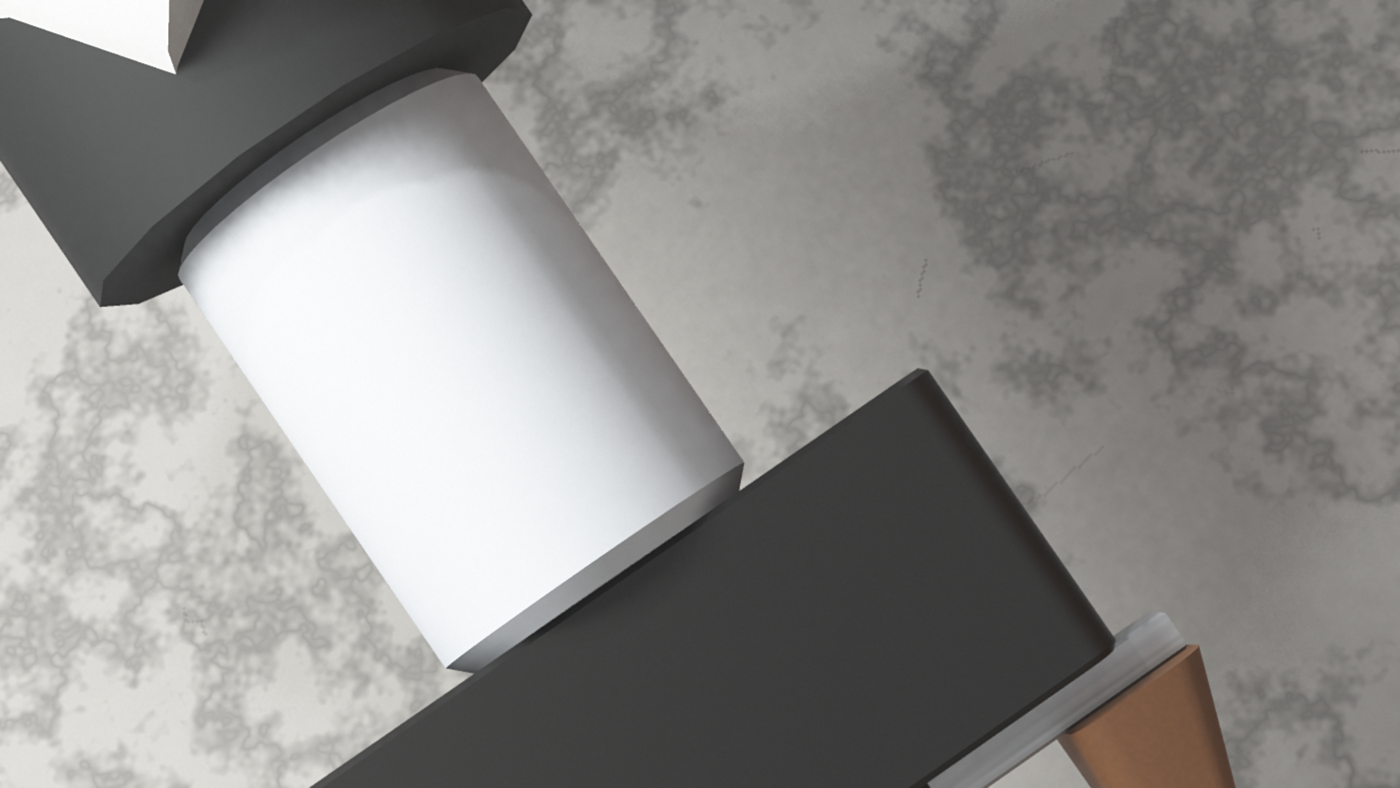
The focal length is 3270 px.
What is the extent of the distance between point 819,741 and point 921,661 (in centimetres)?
1.7

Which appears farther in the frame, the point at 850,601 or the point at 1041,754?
the point at 1041,754

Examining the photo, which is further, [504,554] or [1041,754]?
[1041,754]

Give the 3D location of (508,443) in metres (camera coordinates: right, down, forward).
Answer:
(-0.024, 0.006, 0.416)

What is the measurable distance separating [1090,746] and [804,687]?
39mm

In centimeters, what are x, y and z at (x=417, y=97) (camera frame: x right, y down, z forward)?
(-3.7, -3.9, 42.5)

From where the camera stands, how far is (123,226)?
418mm

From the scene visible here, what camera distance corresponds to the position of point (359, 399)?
42.0cm

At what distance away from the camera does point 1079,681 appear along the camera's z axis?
434 millimetres

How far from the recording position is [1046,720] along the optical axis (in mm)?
433

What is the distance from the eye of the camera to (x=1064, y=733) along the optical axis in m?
0.433

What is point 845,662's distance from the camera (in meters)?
0.422

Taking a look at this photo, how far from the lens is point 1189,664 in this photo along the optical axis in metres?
0.426

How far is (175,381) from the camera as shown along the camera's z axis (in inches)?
24.15

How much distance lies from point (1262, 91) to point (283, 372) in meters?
0.237

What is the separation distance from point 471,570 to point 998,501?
6.9 centimetres

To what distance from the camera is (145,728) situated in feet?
1.946

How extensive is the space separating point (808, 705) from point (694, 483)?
0.032m

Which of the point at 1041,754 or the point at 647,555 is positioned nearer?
the point at 647,555

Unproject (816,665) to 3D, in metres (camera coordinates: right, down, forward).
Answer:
(0.015, 0.035, 0.422)

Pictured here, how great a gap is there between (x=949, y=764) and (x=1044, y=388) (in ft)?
0.565
